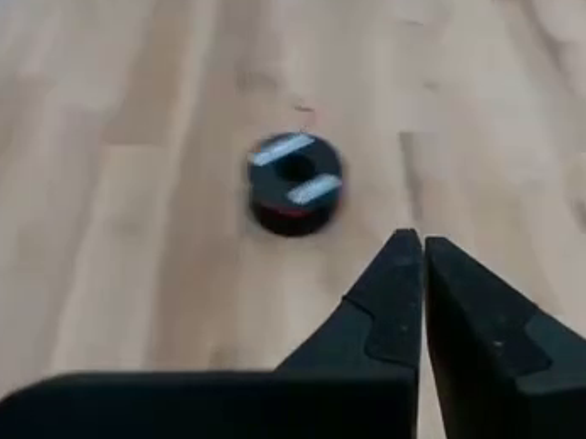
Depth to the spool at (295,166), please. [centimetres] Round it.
38 centimetres
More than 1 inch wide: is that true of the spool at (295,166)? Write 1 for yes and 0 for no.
1
